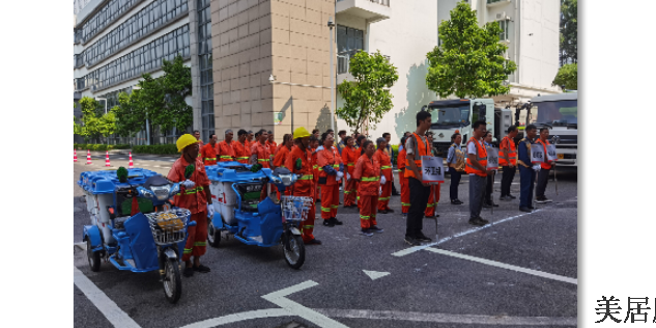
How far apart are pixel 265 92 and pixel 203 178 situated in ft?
55.1

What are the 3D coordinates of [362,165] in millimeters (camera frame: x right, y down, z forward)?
(595, 27, 7142)

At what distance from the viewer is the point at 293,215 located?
17.6 feet

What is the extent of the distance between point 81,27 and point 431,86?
2050 inches

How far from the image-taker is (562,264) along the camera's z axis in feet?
17.3

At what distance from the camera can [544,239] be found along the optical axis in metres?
6.51

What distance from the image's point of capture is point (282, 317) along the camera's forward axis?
12.8 ft

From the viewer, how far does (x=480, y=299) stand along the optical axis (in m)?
4.23

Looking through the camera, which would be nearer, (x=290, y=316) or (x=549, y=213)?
(x=290, y=316)

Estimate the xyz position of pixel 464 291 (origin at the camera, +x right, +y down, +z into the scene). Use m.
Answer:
(1.48, 1.37, 4.45)

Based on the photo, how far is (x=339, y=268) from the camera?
527 centimetres

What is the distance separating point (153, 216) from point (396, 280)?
2.78m

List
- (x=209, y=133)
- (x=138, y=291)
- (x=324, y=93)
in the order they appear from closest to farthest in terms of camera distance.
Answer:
(x=138, y=291) → (x=324, y=93) → (x=209, y=133)

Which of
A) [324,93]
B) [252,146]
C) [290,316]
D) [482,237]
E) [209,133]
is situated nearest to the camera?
[290,316]

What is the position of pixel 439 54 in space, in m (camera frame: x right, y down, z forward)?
(6.72, -6.56, 24.52)

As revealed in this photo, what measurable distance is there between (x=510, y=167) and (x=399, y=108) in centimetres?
1551

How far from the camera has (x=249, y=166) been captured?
653cm

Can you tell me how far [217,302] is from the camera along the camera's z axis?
426cm

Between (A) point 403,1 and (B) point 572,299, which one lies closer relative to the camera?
(B) point 572,299

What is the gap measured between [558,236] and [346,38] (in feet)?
61.6

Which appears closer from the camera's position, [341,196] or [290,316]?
[290,316]

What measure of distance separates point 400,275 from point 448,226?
287 centimetres

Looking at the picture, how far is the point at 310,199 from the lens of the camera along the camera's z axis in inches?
216
